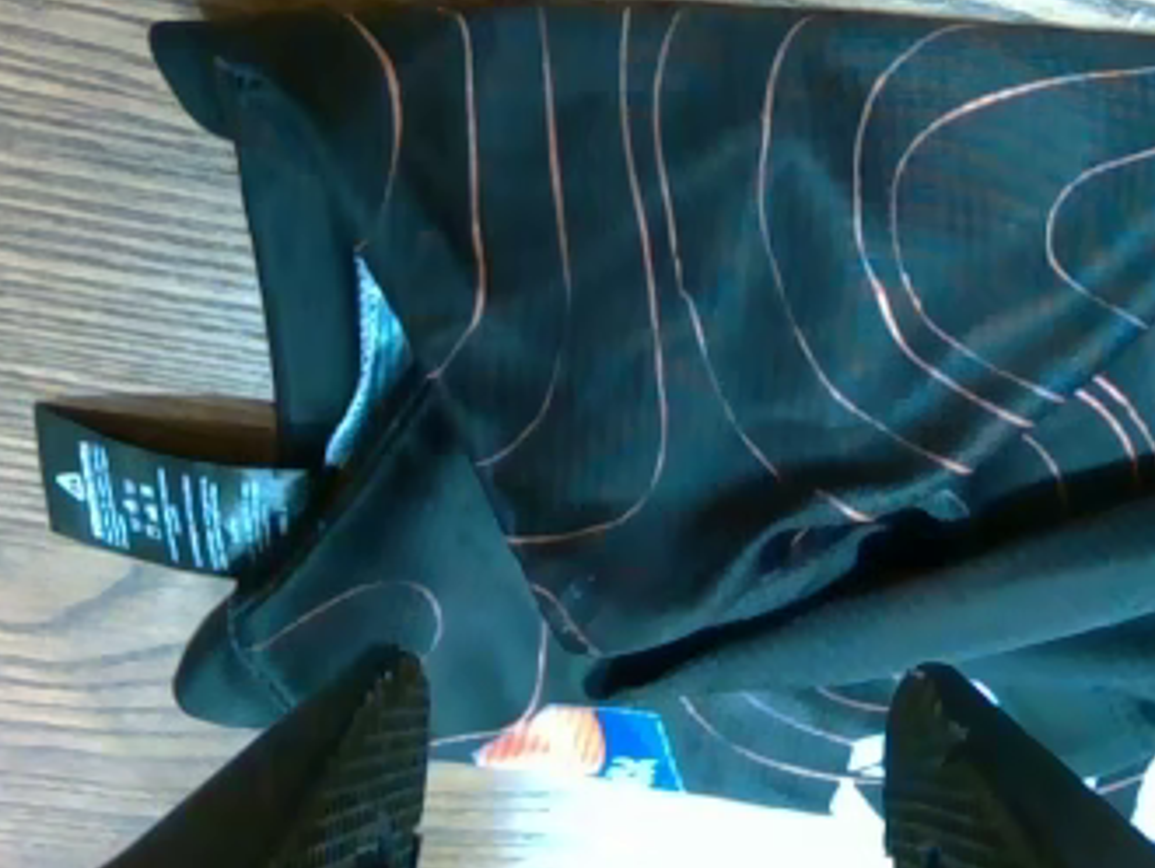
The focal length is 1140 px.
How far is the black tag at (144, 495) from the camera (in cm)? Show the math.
True size ≈ 4.3 cm
Opposite edges: (42, 469), (283, 531)
Size in the image = √((283 - 42)² + (531 - 469)²) = 249 px
Depth = focal length × true size / size in the image = 1140 × 4.3 / 249 = 19.7 cm
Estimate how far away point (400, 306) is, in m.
0.163
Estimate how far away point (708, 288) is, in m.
0.165
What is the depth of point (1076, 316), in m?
0.168
